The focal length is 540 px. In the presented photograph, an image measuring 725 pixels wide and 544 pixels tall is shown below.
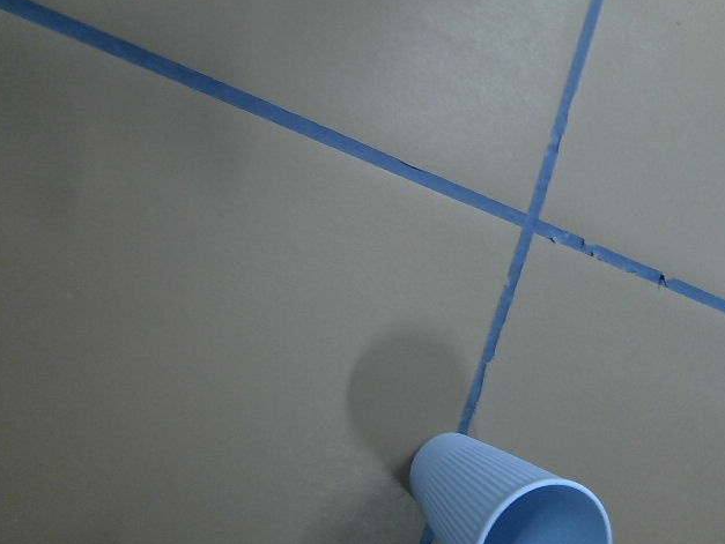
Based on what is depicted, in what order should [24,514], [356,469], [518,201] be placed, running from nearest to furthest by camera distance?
[24,514]
[356,469]
[518,201]

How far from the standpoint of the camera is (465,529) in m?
0.268

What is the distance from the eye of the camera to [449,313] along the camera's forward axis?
1.177ft

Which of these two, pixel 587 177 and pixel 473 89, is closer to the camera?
pixel 473 89

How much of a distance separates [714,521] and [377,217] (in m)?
0.392

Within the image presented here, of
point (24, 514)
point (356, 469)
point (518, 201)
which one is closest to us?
point (24, 514)

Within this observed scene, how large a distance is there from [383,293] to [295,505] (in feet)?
0.469

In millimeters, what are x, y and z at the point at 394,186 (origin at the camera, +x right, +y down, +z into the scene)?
(21, -54, 341)

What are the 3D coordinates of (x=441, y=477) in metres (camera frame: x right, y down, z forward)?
(0.046, 0.120, 0.313)

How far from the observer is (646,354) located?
0.413 metres

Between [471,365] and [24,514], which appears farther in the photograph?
[471,365]

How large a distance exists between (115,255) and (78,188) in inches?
1.57

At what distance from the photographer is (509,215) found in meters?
0.368

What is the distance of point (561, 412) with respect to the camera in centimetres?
39.2

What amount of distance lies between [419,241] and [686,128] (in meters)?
0.238

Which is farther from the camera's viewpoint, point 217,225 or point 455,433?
point 455,433

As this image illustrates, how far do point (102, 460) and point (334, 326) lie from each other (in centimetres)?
15.0

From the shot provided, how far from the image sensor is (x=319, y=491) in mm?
339

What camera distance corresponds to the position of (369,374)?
34.4 centimetres

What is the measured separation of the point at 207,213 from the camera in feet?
1.009

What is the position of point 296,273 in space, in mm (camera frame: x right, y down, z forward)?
(-40, 1, 326)

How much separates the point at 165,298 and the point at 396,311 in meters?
0.140

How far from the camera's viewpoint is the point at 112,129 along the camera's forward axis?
290 millimetres
